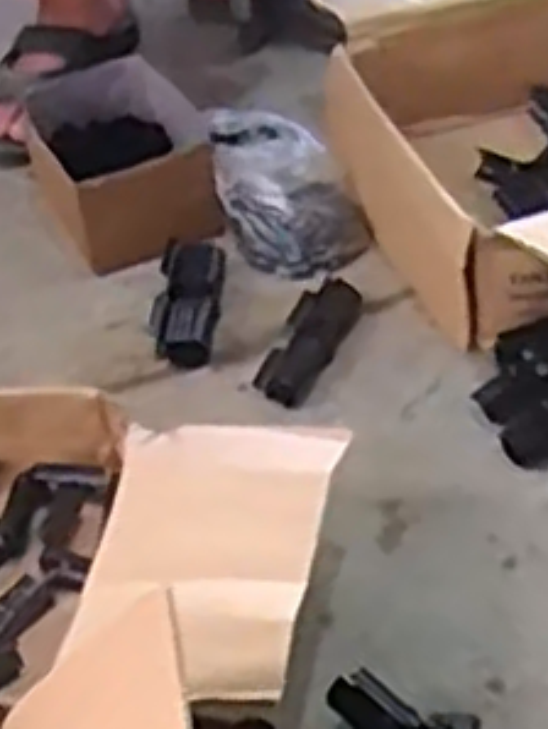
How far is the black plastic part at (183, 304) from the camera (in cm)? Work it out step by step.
Edges: (202, 241), (176, 368)
Actual size ≈ 11.4 cm
Size in the image = √((202 − 176)² + (368 − 241)²) = 130 px
Focal length ≈ 1410 px
Depth = focal length × actual size ÷ size in the image = 1410 × 11.4 ÷ 130 = 123.6 cm
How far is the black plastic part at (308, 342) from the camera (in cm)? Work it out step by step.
Edges: (347, 282), (270, 400)
Actual size ≈ 12.0 cm
Size in the image = √((347 − 270)² + (400 − 282)²) = 141 px
Depth = focal length × actual size ÷ size in the image = 1410 × 12.0 ÷ 141 = 120.0 cm
